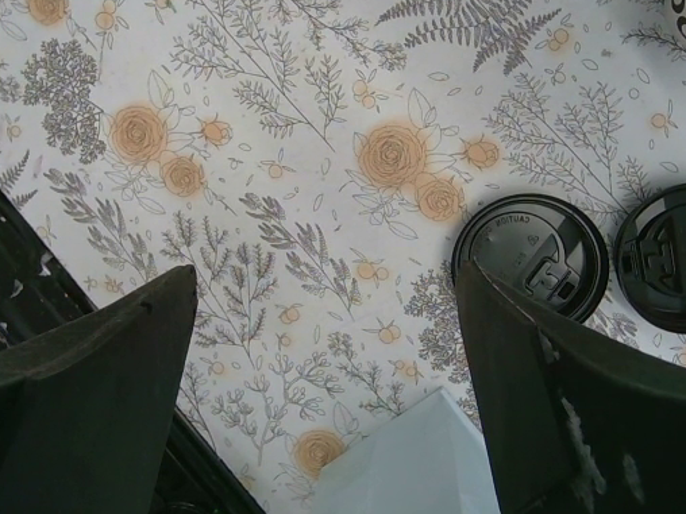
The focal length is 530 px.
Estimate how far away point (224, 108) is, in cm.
34.9
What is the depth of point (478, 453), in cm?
32.5
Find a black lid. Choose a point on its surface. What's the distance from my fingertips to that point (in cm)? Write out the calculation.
Where the fingertips would meet: pixel (326, 277), depth ~ 14.9 cm
Black lid: pixel (534, 243), depth ~ 33.5 cm
Ahead = object depth - fingertip depth = 33.5 - 14.9 = 18.6 cm
Right of the fingertips ~ 12.9 cm
Down from the fingertips ~ 0.2 cm
Distance = sqrt(ahead**2 + right**2 + down**2) = sqrt(18.6**2 + 12.9**2 + 0.2**2) = 22.6 cm
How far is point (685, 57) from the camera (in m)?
0.31
